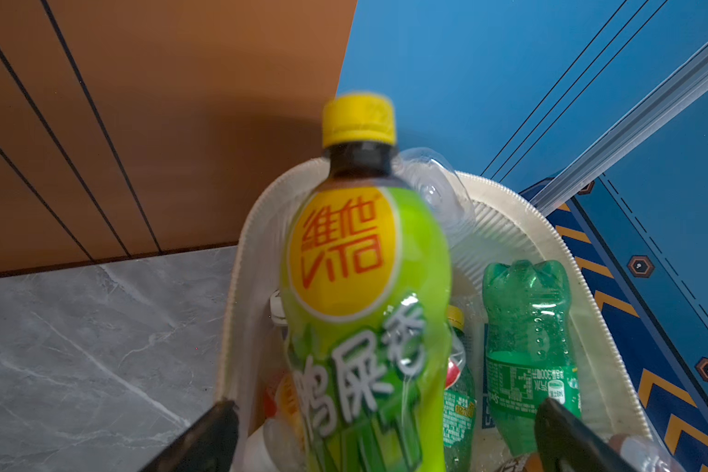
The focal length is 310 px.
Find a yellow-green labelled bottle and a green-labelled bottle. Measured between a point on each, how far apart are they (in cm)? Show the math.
Yellow-green labelled bottle: at (366, 267), depth ≈ 10.1 cm
Green-labelled bottle: at (526, 292), depth ≈ 22.2 cm
Gap across the image ≈ 10.9 cm
Depth gap = 22.2 - 10.1 = 12.1 cm
Total distance = sqrt(gap across the image^2 + depth gap^2) = sqrt(10.9^2 + 12.1^2) = 16.3 cm
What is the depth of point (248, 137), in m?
0.334
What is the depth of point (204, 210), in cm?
40.3
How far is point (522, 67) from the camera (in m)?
0.391
